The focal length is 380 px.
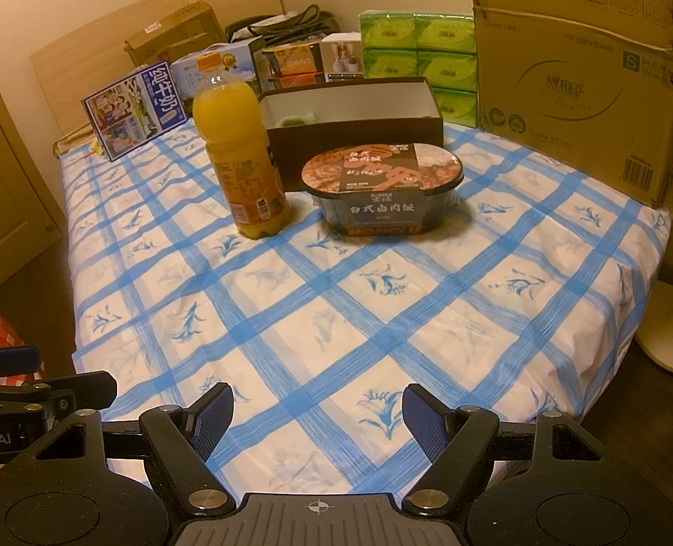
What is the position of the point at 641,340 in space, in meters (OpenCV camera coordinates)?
(0.853, 0.165, 0.780)

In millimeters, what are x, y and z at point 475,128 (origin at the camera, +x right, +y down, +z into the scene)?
(295, -308, 720)

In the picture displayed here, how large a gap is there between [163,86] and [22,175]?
110.9 centimetres

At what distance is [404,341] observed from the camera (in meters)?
0.382

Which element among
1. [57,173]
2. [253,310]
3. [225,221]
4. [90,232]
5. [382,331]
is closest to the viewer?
[382,331]

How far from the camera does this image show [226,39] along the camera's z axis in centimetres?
151.0

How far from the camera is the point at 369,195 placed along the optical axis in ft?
1.472

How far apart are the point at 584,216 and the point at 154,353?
2.077 ft

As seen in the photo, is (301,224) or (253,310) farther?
(301,224)

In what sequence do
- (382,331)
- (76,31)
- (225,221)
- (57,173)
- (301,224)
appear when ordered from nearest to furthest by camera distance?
1. (382,331)
2. (301,224)
3. (225,221)
4. (76,31)
5. (57,173)

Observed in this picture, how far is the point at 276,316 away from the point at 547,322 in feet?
1.010

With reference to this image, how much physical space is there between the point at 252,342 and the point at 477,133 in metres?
0.603

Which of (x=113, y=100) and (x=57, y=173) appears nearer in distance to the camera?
(x=113, y=100)

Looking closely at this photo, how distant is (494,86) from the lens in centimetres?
63.2

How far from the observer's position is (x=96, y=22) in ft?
3.926

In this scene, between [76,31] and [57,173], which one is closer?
[76,31]

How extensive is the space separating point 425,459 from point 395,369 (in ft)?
0.324

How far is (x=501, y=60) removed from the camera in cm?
58.0

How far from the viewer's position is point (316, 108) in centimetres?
75.0

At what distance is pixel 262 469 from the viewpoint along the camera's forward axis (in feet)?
0.969

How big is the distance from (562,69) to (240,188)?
1.848 feet

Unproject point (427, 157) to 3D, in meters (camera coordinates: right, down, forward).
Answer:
(0.125, -0.159, 0.488)

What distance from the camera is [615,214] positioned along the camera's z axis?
476mm
